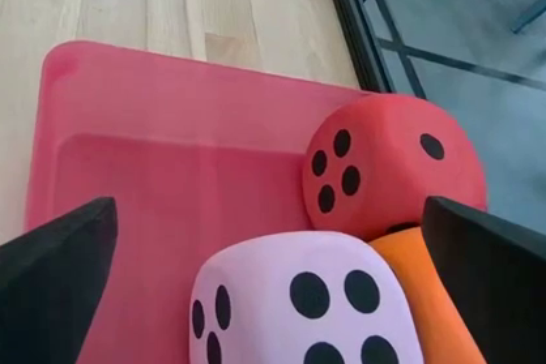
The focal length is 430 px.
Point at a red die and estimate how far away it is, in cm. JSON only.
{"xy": [382, 159], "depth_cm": 23.3}
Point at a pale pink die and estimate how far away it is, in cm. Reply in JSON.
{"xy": [297, 302], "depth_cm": 16.1}
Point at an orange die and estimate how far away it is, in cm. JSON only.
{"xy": [434, 311], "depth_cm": 19.3}
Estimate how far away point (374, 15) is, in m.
2.201
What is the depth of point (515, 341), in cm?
7.7
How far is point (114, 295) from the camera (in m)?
0.214
